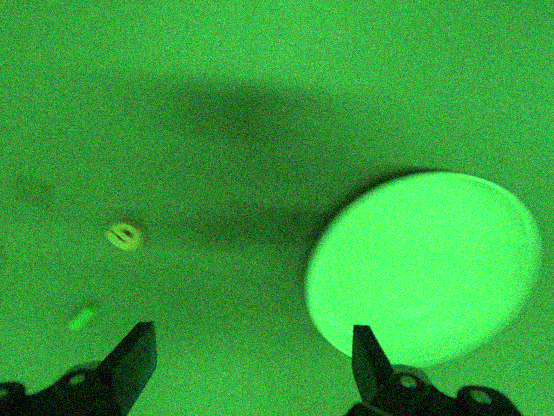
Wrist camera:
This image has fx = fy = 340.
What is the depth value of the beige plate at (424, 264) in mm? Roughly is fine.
305 mm
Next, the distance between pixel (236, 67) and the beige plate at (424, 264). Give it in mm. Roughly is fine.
232 mm
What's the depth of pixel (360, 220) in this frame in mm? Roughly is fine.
278 mm
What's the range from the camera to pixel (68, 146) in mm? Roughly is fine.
253 mm
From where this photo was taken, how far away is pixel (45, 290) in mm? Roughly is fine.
303 mm
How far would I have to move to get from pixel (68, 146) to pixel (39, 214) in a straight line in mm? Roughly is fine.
67 mm
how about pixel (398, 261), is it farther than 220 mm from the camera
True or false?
true
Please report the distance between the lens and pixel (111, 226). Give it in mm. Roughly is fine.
281 mm
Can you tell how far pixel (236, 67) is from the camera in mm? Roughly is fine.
236 mm
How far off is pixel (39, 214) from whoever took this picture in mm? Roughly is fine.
274 mm
